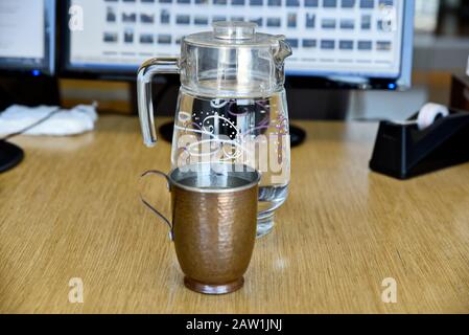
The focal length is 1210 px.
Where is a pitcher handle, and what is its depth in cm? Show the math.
Pixel: (146, 93)
Opposite edges: (143, 142), (158, 58)
Span in the image = sqrt((158 - 143)^2 + (142 - 58)^2) = 85 px
True span ≈ 9.7 cm
Depth = focal length * true span / span in the image = 1210 * 9.7 / 85 = 138.1 cm
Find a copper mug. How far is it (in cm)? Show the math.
Pixel: (212, 223)
Opposite edges: (209, 165), (216, 293)
Span in the image = sqrt((216 - 209)^2 + (293 - 165)^2) = 128 px
True span ≈ 12.7 cm
Depth = focal length * true span / span in the image = 1210 * 12.7 / 128 = 120.1 cm
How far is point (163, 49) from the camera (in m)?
1.689
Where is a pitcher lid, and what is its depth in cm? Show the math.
Pixel: (233, 36)
Opposite edges: (185, 37), (284, 37)
Span in the image = 284 - 185 = 99 px
True span ≈ 10.9 cm
Depth = focal length * true span / span in the image = 1210 * 10.9 / 99 = 133.2 cm
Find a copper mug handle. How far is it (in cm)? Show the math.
Pixel: (151, 207)
Opposite edges: (151, 170), (171, 240)
Span in the image = sqrt((171 - 151)^2 + (240 - 170)^2) = 73 px
True span ≈ 7.3 cm
Depth = focal length * true span / span in the image = 1210 * 7.3 / 73 = 121.0 cm
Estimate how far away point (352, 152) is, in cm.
171.2
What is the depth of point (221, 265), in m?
1.209
